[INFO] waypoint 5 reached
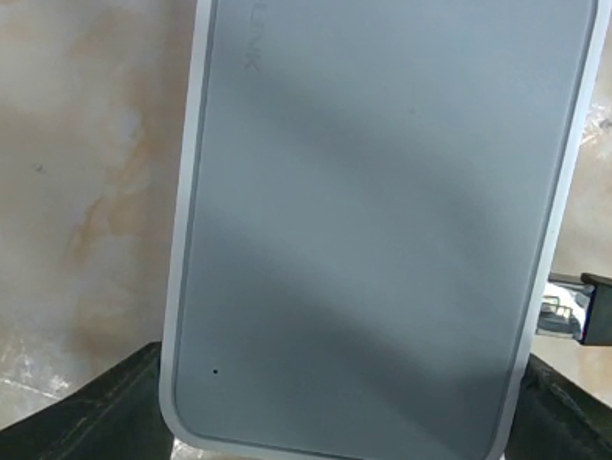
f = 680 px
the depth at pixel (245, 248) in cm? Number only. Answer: 12.4
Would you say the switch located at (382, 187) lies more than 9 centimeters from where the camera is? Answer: yes
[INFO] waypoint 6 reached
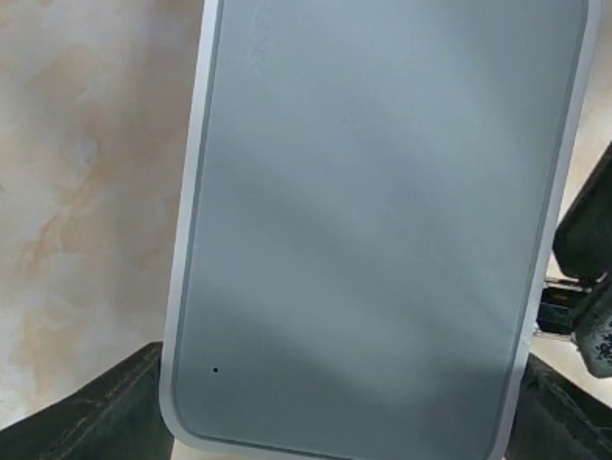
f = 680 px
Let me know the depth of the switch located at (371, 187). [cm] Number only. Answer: 12.2
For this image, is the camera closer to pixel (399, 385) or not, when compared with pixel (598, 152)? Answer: yes
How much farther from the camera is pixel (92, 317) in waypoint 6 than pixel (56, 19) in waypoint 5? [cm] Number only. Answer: 2.4
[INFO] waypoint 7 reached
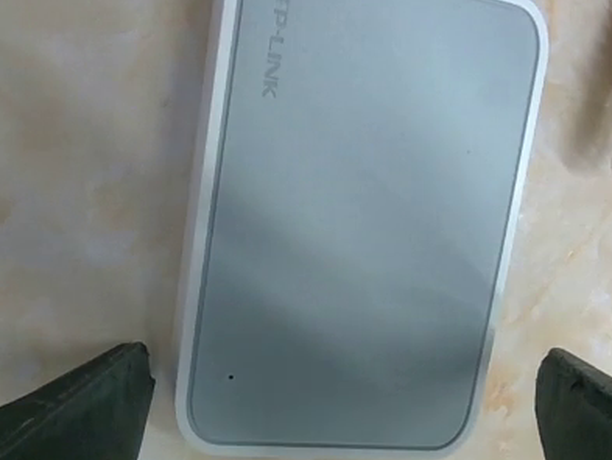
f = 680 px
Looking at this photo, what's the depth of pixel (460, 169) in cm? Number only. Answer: 14.3
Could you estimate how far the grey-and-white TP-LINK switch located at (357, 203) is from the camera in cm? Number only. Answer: 13.8
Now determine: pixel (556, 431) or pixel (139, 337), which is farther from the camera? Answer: pixel (139, 337)
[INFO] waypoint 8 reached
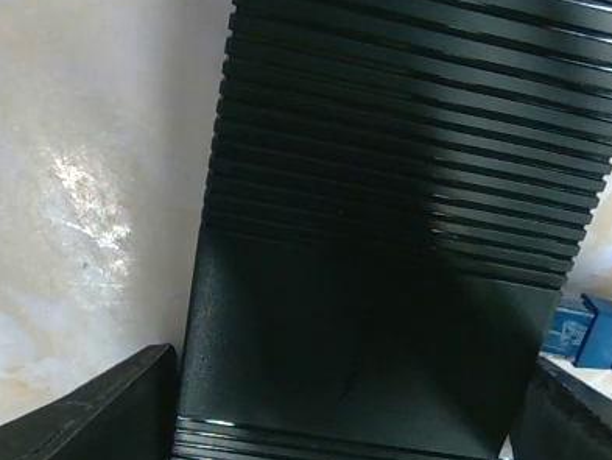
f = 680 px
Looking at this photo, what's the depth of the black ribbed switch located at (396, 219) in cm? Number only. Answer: 11.2
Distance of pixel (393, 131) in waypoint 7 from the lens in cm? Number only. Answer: 13.8
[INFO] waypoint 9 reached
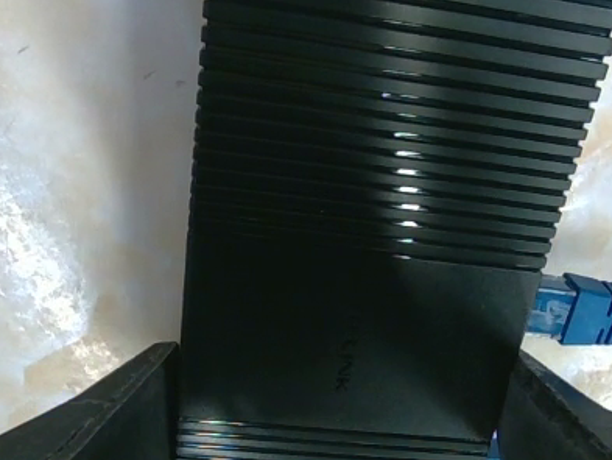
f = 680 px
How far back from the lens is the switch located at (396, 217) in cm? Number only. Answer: 11.7
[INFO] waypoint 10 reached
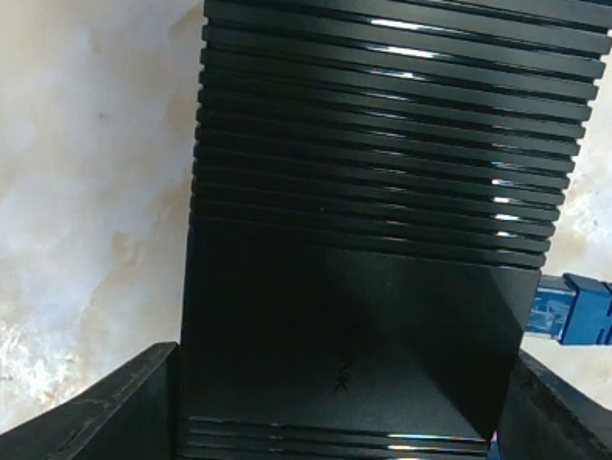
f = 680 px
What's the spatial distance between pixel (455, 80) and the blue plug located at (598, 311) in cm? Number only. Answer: 5.9
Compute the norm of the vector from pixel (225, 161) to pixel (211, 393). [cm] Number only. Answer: 4.5
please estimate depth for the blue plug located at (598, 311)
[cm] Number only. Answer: 13.4
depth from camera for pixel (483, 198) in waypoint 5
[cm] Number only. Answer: 12.0
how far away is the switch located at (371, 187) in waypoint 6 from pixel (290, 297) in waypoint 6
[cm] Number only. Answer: 2.5
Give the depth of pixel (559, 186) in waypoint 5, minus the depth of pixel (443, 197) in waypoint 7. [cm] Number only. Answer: -2.4
